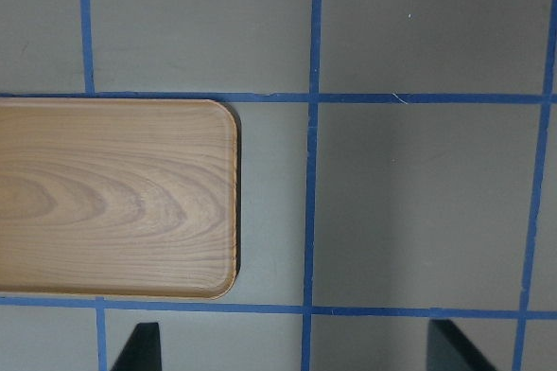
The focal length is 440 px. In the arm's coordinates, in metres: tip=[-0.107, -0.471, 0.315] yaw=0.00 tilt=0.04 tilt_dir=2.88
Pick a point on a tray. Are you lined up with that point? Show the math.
Tray: pixel (95, 196)
Spot straight below the gripper: (282, 196)
Error right in the image: about -0.209 m
Error up in the image: about 0.004 m
Image right, in the arm's axes = (cos(yaw), sin(yaw)) = (cos(0.00), sin(0.00)) = (1.000, 0.000)
Image up, in the arm's axes = (-sin(yaw), cos(yaw)) = (0.000, 1.000)
Move = error right * image right + error up * image up = -0.209 * (1.000, 0.000) + 0.004 * (0.000, 1.000) = (-0.209, 0.004) m
Goal = tip + move = (-0.107, -0.471) + (-0.209, 0.004) = (-0.316, -0.467) m
Length of the move = sqrt((-0.209)^2 + 0.004^2) = 0.209 m
Lined up (within 0.02 m)? 0.209 >= 0.02, so no
